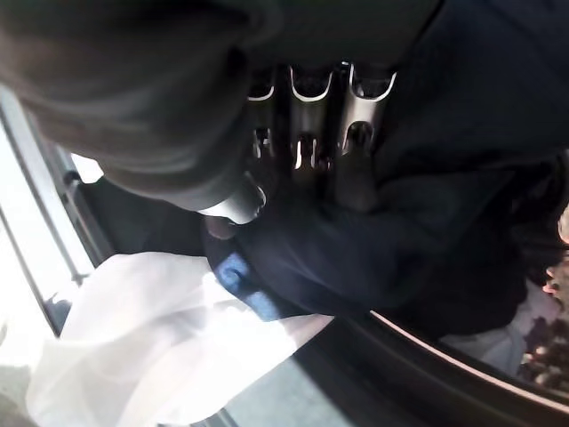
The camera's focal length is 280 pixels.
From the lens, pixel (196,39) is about 4.4 centimetres away.
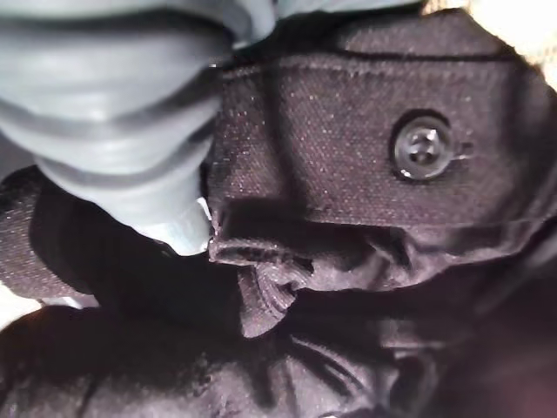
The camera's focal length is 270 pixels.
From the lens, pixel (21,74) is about 3.2 centimetres away.
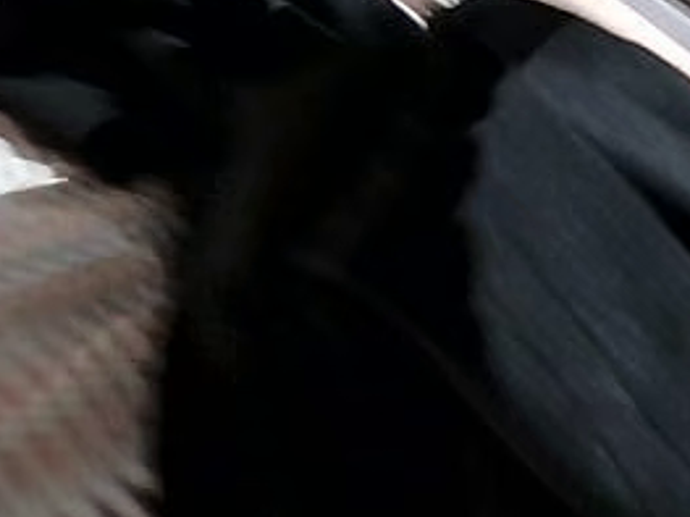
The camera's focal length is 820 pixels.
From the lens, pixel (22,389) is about 13.6 centimetres away.
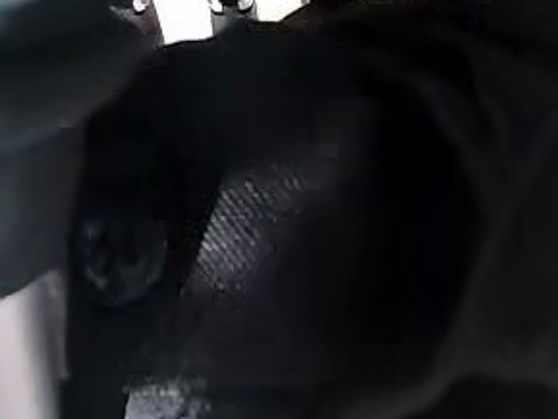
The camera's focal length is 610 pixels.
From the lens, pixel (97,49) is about 6.2 centimetres away.
